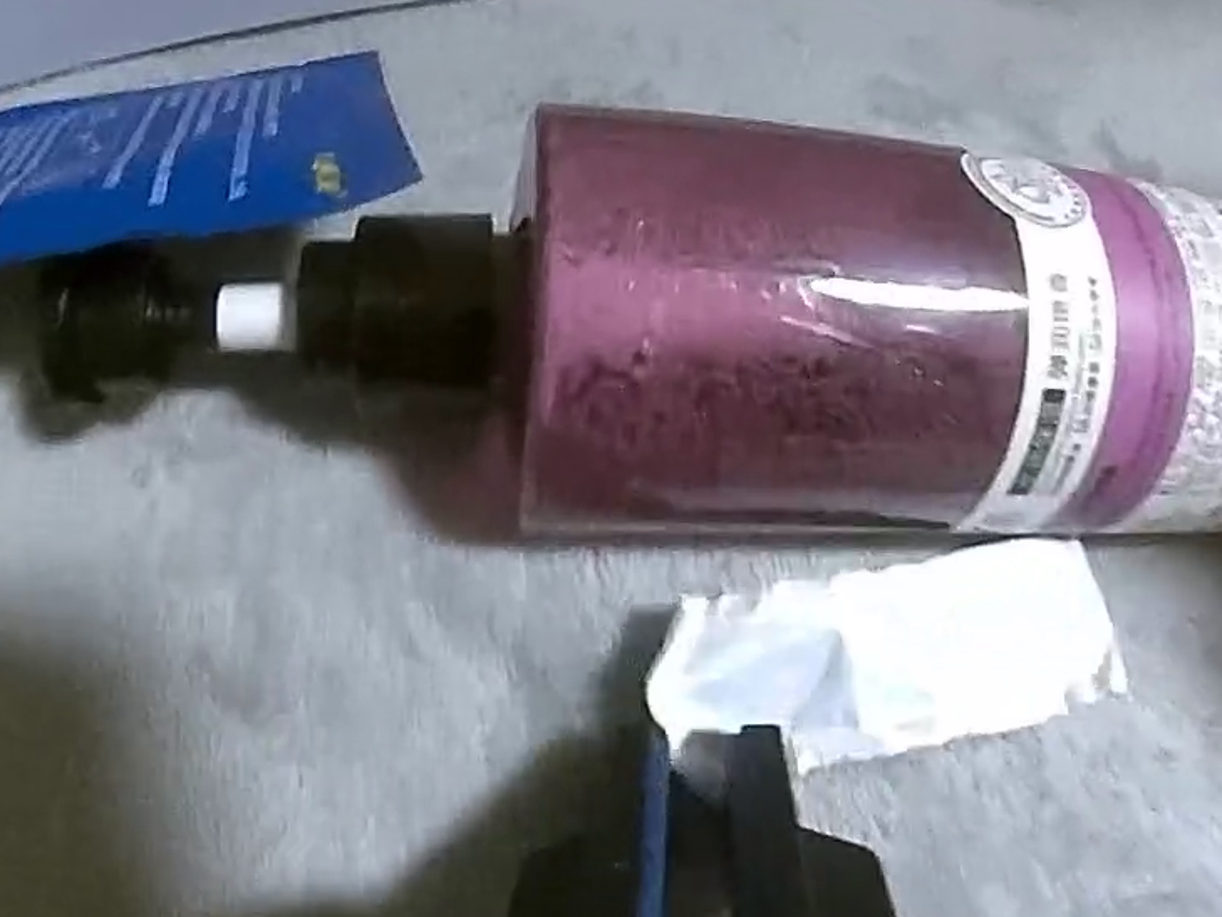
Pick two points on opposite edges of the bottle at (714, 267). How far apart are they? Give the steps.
Physical size ≈ 5.1 cm
Edges: (714, 119), (714, 530)
Size in the image = 530 − 119 = 411 px
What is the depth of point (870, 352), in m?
0.116
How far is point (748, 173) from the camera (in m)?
0.116
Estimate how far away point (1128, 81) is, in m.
0.236
